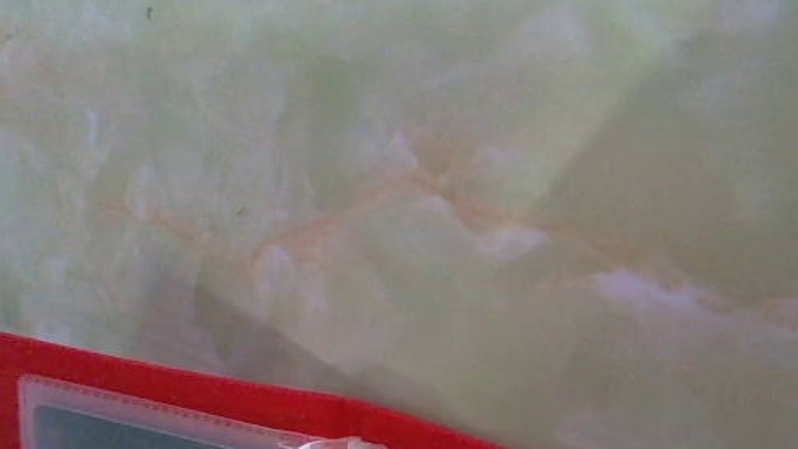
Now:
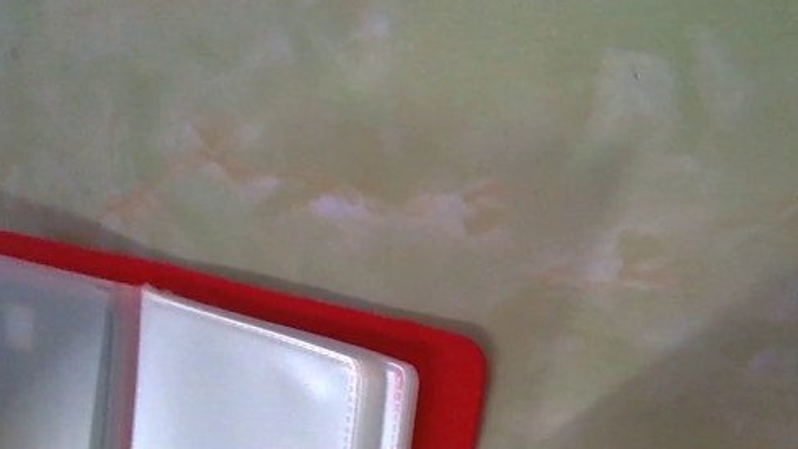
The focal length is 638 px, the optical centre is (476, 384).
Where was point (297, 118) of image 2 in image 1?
[585, 146]
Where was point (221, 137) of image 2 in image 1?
[451, 160]
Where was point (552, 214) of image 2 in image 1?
out of view
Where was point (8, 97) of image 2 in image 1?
[141, 72]
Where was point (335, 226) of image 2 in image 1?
[633, 317]
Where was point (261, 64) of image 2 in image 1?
[530, 56]
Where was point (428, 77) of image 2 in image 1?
out of view
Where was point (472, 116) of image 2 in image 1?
out of view
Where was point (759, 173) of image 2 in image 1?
out of view
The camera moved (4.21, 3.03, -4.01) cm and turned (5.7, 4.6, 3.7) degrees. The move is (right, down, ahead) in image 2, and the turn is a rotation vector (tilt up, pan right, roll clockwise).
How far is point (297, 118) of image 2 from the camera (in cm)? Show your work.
Same point in image 1: (585, 146)
Lens distortion: small
With the camera's turn undone = (585, 146) rotated by (-5.7, -4.6, -3.7) degrees = (517, 213)
Parallax in x = 517 - 297 = 220 px
Pixels from centre = 517 - 476 = 41 px
Depth = (focal length * move right - pixels from centre * move ahead) / parallax = (638 * 4.21 - 41 * (-4.01)) / 220 = (2685.98 - (-164.41)) / 220 = 2850.39 / 220 = 13.0 cm
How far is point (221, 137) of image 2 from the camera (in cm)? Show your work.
Same point in image 1: (451, 160)
Lens distortion: small
With the camera's turn undone = (451, 160) rotated by (-5.7, -4.6, -3.7) degrees = (389, 231)
Parallax in x = 389 - 221 = 168 px
Pixels from centre = 389 - 476 = -87 px
Depth = (focal length * move right - pixels from centre * move ahead) / parallax = (638 * 4.21 - (-87) * (-4.01)) / 168 = (2685.98 - 348.87) / 168 = 2337.11 / 168 = 13.9 cm
